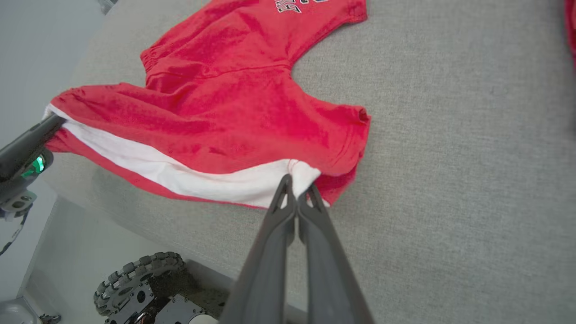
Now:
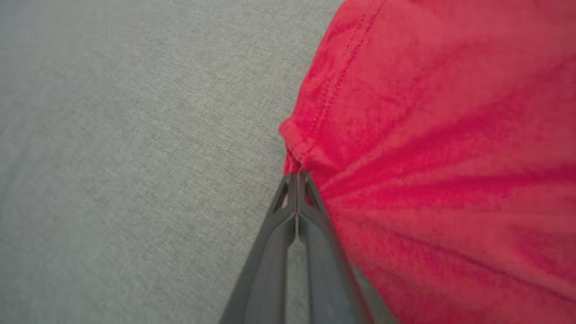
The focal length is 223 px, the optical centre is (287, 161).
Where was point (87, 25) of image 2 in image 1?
[106, 51]
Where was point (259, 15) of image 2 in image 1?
[189, 11]
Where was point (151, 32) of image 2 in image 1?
[140, 40]
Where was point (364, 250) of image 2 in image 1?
[236, 82]
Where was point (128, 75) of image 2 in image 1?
[135, 63]
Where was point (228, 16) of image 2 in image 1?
[175, 17]
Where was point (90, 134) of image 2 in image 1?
hidden
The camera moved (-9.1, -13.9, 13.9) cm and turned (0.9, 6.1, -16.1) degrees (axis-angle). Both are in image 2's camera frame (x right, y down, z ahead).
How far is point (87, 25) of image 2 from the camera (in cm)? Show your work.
Same point in image 1: (106, 51)
Lens distortion: too large to triangulate
Depth ≈ 21.3 cm
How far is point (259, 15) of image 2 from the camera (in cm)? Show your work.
Same point in image 1: (189, 11)
Lens distortion: small
Corrected for the turn = (189, 11) rotated by (-0.9, -6.1, 16.1) degrees = (209, -16)
Shift in x = 209 - 259 = -50 px
Pixels from centre = 209 - 287 = -78 px
Depth = (focal length * move right - pixels from centre * move ahead) / shift = (223 * (-9.1) - (-78) * 13.9) / (-50) = (-2029.3 - (-1084.2)) / (-50) = -945.1 / (-50) = 18.9 cm
